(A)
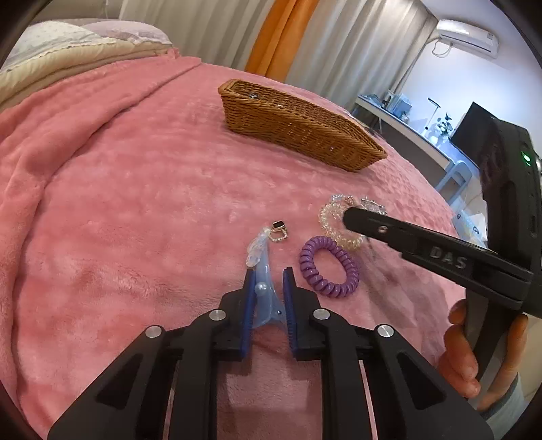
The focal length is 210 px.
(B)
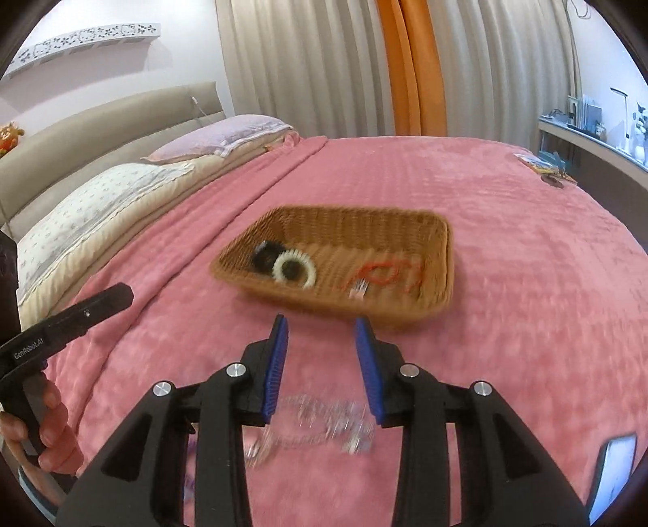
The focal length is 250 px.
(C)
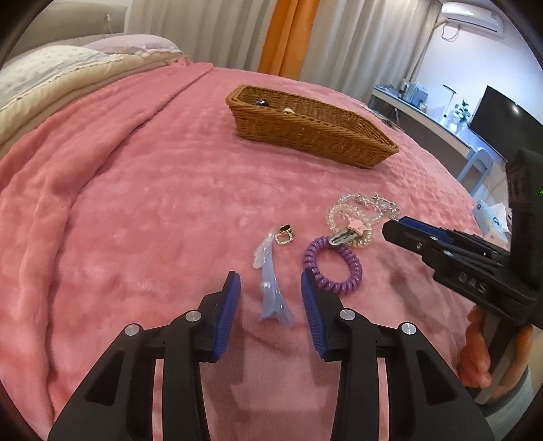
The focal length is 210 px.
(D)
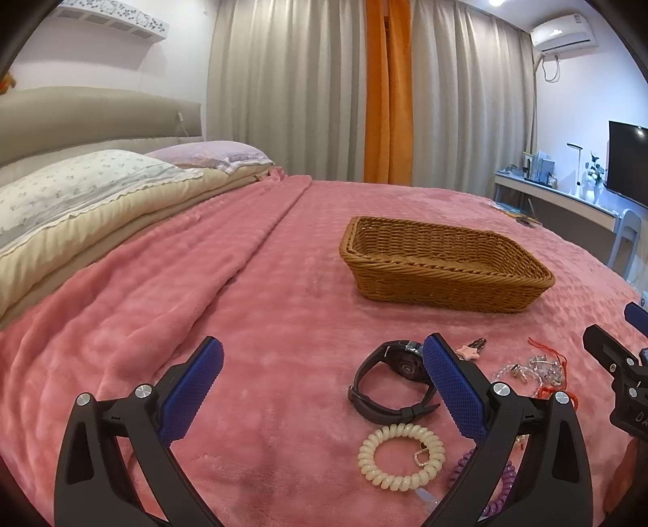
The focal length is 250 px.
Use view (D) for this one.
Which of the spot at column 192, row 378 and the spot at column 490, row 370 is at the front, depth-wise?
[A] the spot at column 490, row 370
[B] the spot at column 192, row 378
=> B
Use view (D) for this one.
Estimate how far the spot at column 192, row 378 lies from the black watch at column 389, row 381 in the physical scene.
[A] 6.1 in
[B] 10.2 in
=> A
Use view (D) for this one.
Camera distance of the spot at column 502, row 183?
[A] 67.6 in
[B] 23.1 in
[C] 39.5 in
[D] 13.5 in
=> A
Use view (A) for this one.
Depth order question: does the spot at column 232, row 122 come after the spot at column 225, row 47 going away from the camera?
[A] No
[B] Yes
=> A
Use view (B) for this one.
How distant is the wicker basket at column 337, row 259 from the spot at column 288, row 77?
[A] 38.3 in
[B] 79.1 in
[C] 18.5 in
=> B
